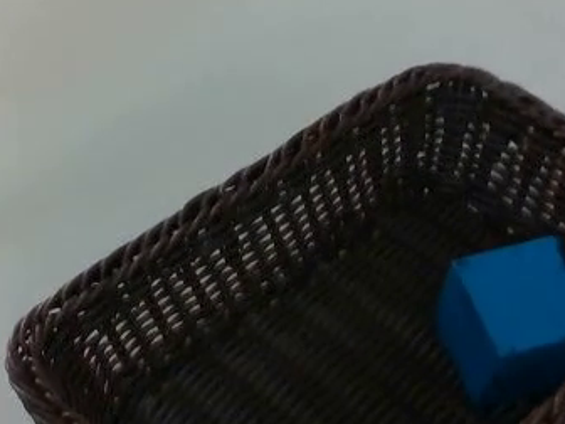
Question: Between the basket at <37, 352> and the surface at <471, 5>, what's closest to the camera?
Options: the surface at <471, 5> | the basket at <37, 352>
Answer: the basket at <37, 352>

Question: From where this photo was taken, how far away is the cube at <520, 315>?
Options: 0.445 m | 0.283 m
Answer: 0.445 m

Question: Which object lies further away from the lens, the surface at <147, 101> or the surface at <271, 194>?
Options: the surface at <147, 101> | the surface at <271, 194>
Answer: the surface at <147, 101>

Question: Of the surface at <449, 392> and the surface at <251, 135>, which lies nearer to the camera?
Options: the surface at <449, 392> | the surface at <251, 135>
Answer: the surface at <449, 392>

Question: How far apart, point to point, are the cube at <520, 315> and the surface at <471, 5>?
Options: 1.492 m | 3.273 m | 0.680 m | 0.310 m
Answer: 0.310 m

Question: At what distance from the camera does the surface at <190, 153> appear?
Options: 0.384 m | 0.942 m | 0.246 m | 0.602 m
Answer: 0.602 m

